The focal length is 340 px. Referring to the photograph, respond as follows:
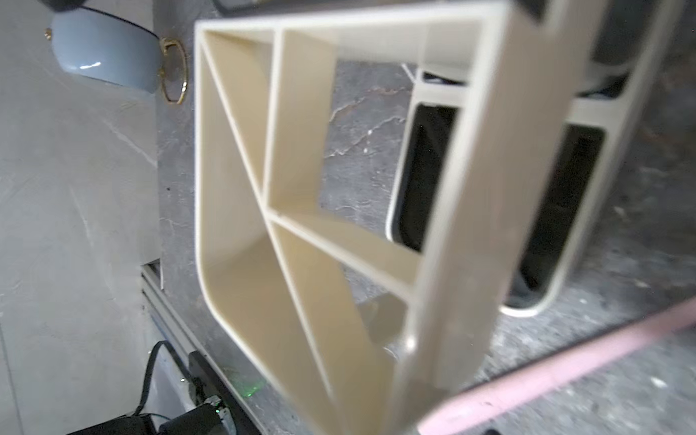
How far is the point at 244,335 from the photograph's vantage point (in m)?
0.086

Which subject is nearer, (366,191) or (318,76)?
(318,76)

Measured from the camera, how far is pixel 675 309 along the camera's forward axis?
108 millimetres

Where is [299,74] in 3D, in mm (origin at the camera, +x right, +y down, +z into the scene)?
(-10, -26, 71)

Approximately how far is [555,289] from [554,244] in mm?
15

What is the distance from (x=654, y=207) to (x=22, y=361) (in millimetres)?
723

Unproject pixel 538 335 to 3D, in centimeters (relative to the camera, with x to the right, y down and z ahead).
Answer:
(8.2, 4.8, 13.9)

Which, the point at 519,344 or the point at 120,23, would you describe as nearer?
the point at 519,344

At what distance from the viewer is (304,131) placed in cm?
7.4

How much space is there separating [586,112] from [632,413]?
0.340 ft

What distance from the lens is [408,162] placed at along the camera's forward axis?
0.533ft

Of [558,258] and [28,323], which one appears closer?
[558,258]

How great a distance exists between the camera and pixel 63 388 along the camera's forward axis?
1.773ft

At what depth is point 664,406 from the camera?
0.362 ft

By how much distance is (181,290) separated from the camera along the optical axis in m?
0.451

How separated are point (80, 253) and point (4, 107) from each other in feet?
0.624

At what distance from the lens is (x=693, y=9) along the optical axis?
0.104 metres

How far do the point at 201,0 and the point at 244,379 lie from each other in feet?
1.115

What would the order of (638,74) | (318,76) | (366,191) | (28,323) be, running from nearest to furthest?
(318,76)
(638,74)
(366,191)
(28,323)

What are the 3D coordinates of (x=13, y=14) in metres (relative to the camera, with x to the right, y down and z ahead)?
(-0.367, -0.206, 0.405)

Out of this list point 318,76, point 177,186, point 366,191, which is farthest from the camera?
point 177,186

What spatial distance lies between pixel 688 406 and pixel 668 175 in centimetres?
7.3

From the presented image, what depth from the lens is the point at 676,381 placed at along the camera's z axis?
10.8 centimetres
